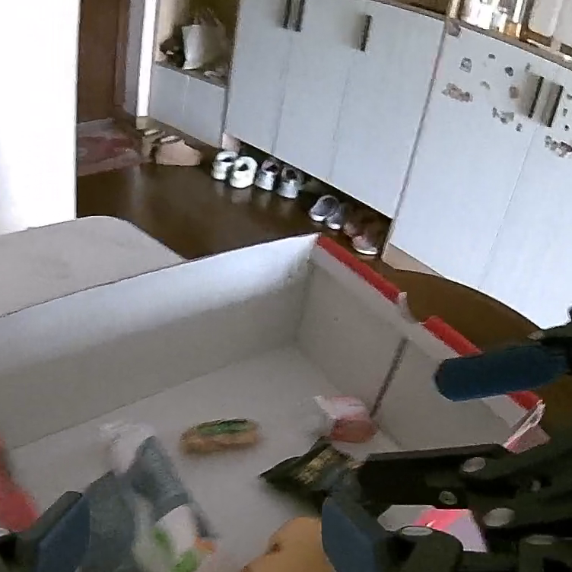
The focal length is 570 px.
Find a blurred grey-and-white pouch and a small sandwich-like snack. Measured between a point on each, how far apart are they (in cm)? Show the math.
Blurred grey-and-white pouch: pixel (144, 515), depth: about 25.3 cm
Small sandwich-like snack: pixel (220, 435), depth: about 38.0 cm
Difference across the image: about 4.3 cm
Depth difference = 38.0 - 25.3 = 12.7 cm
Distance = sqrt(difference across the image^2 + depth difference^2) = sqrt(4.3^2 + 12.7^2) = 13.4 cm
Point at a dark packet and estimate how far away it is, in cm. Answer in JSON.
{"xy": [308, 469], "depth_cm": 35.3}
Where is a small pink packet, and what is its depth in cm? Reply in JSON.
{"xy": [346, 416], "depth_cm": 39.1}
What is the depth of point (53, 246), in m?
0.57
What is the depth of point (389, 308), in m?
0.38
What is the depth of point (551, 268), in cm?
161.1
